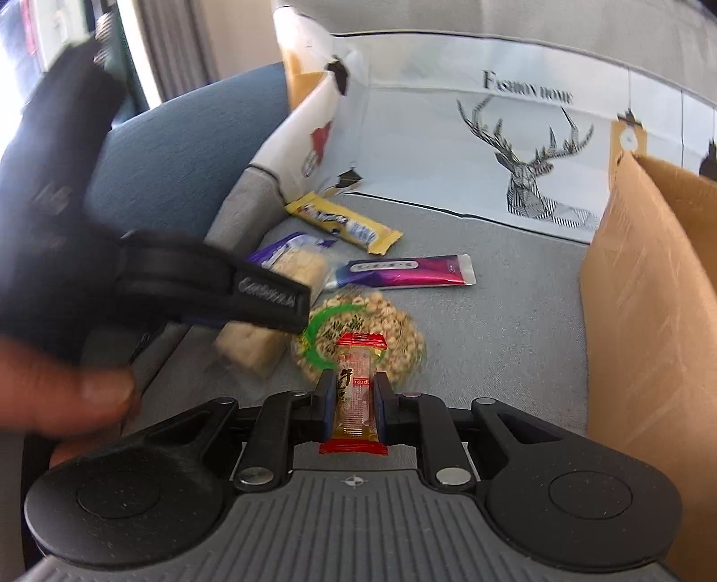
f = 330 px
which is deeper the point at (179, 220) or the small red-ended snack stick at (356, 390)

The point at (179, 220).

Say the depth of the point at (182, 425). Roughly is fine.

7 cm.

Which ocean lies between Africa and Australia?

The Indian Ocean lies between Africa and Australia.

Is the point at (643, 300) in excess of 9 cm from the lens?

Yes.

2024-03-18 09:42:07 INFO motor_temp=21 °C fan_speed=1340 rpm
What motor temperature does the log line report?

21 °C

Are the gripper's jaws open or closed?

Mostly closed

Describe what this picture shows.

A black two-fingered gripper is around a small wrapped item above a grey surface with other packaged snacks, with a hand at the left and a box at the right.

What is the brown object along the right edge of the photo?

It is a cardboard box.

